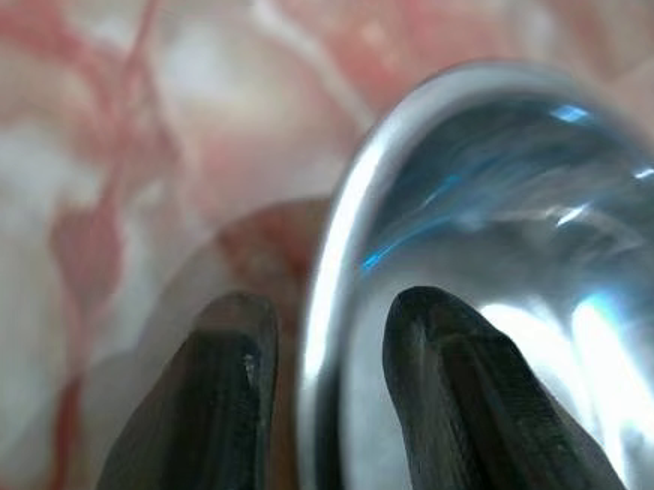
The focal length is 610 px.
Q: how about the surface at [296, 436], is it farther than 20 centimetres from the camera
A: No.
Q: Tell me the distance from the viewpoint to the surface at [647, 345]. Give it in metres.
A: Estimated at 0.185 metres.
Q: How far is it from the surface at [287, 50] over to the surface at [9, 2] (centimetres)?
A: 7.0 centimetres
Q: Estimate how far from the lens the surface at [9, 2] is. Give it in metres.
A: Looks like 0.122 metres.
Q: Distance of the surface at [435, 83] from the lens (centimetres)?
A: Looks like 14.0 centimetres.
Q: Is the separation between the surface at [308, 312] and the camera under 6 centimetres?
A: No.
